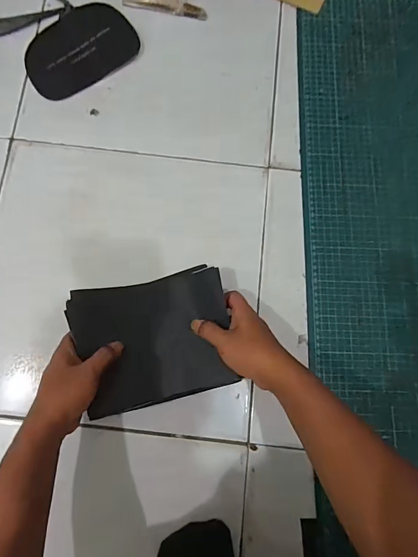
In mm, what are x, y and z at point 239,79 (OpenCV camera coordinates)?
(47, -323, 580)

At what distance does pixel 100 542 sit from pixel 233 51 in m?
0.742

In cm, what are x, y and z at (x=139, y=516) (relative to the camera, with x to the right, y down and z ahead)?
(-9.0, 30.2, 45.2)

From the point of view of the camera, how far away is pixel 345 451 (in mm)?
309

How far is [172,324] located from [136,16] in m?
0.513

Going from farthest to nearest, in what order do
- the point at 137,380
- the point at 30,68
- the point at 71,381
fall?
1. the point at 30,68
2. the point at 137,380
3. the point at 71,381

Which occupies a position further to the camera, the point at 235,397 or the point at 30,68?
the point at 30,68

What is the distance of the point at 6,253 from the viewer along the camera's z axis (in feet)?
1.635

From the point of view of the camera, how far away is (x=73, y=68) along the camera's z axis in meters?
0.557

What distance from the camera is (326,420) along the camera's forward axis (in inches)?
12.93

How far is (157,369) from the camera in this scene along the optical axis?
0.454 metres

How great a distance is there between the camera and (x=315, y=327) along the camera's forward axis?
51.1 centimetres

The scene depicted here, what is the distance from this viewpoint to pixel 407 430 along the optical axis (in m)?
0.493

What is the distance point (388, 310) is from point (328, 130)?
0.292m

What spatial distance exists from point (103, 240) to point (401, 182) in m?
0.461

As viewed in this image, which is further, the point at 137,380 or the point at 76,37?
the point at 76,37

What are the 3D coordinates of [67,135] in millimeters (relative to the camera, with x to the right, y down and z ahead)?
(-221, -221, 538)

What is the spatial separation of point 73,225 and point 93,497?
36.4 centimetres

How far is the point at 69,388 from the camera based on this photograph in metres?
0.377

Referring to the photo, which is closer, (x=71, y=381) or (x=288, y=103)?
(x=71, y=381)

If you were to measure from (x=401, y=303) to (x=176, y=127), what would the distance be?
43.2 centimetres

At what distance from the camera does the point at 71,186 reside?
0.514 m

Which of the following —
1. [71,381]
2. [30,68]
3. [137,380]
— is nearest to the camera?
[71,381]
